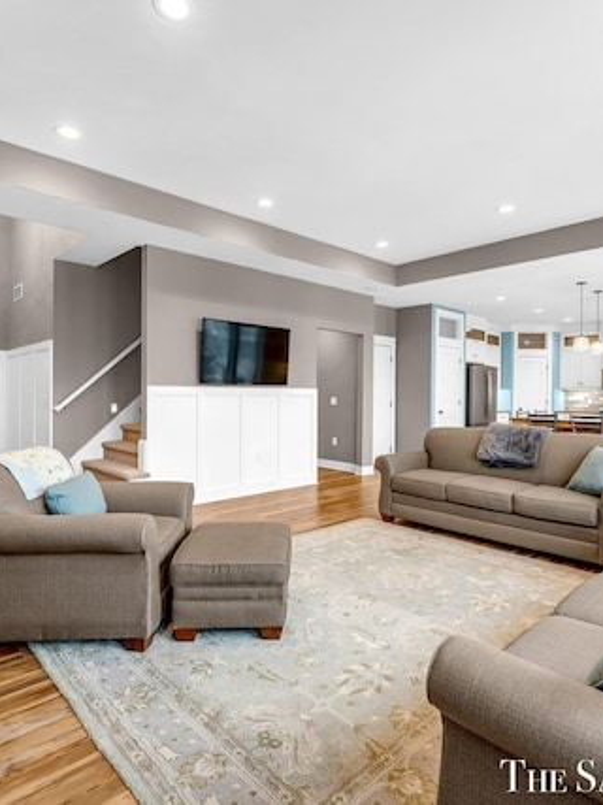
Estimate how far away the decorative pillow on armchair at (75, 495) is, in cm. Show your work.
Endpoints: (43, 494), (104, 495)
Actual size ≈ 31.0 cm
Size in the image = √((104 − 43)² + (495 − 494)²) = 61 px
Focal length ≈ 520 px
Depth = focal length × actual size ÷ size in the image = 520 × 31.0 ÷ 61 = 264.3 cm
